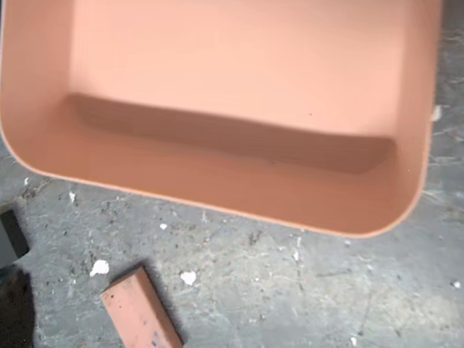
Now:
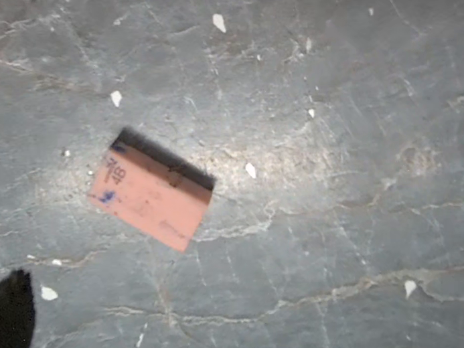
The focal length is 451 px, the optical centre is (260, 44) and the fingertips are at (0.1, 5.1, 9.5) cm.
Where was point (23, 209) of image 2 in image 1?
[394, 328]
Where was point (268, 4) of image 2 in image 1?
out of view
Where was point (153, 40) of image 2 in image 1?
out of view
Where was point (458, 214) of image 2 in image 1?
out of view
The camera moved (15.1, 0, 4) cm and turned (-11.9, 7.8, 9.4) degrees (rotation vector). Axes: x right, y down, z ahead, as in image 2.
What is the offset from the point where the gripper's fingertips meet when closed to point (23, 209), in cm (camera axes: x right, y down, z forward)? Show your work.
Same point in image 1: (394, 328)
Lens distortion: small
Without the rotation = (394, 328) rotated by (11.9, -7.8, -9.4) degrees = (352, 187)
Shift in x = 352 − 23 = 329 px
Pixels from centre = 352 − 260 = 92 px
Depth = (focal length × move right − pixels from centre × move ahead) / shift = (451 × 15.1 − 92 × 4) / 329 = (6810.1 − 368) / 329 = 6442.1 / 329 = 19.6 cm
Right of the camera ≈ -10.3 cm
Down from the camera ≈ 6.7 cm
Offset = (right, down, depth) − fingertips = (-10.3, 6.7, 19.6) − (0.1, 5.1, 9.5) = (-10.4, 1.6, 10.1) cm
Between the fingers? no
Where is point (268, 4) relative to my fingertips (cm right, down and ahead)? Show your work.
Same point in image 1: out of view, so can't triangulate
Depth ≈ 16.4 cm
Right of the camera = (x − centre x) × depth / focal length = (268 − 260) × 16.4 / 451 = 0.3 cm
Down from the camera = (y − centre y) × depth / focal length = (4 − 44) × 16.4 / 451 = -1.5 cm
Offset = (right, down, depth) − fingertips = (0.3, -1.5, 16.4) − (0.1, 5.1, 9.5) = (0.2, -6.6, 6.9) cm
Between the fingers? no
